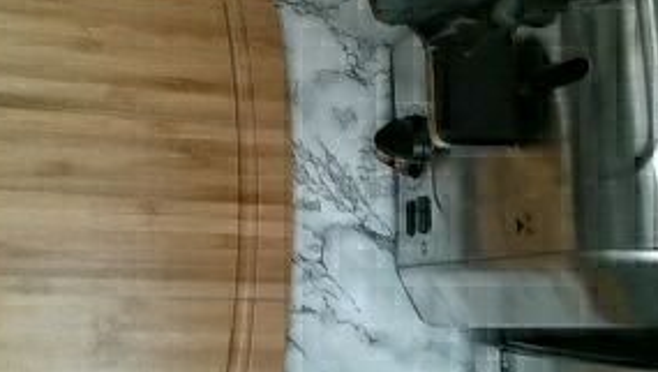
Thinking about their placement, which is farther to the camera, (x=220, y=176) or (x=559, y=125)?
(x=220, y=176)

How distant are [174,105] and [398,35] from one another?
4.82 inches

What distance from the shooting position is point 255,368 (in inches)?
12.78

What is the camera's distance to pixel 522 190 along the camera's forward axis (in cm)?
22.9

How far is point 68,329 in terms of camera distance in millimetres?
309

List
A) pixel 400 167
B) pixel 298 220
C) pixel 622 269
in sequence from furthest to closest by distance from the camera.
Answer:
pixel 298 220, pixel 400 167, pixel 622 269

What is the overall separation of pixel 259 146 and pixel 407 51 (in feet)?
0.282

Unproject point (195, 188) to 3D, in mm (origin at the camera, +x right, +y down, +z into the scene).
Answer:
(-62, 1, 330)

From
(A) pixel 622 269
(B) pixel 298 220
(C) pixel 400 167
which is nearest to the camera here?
(A) pixel 622 269

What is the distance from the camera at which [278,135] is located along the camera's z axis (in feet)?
1.123

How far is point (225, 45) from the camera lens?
1.123 feet

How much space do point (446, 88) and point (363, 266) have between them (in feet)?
0.506

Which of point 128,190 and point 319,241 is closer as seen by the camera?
point 128,190

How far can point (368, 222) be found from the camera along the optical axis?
36.5 cm

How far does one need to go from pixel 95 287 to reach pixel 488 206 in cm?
17.4

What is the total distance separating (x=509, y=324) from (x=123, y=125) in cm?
18.9

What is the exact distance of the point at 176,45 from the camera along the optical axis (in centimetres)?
33.7

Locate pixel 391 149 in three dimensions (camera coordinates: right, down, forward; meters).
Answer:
(0.027, -0.016, 0.312)

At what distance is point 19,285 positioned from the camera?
0.307m

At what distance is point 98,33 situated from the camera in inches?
12.97

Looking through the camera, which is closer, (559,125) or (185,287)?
(559,125)

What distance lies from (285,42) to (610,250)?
21.5 cm

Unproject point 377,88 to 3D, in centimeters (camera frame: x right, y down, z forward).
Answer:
(2.6, -5.2, 37.7)
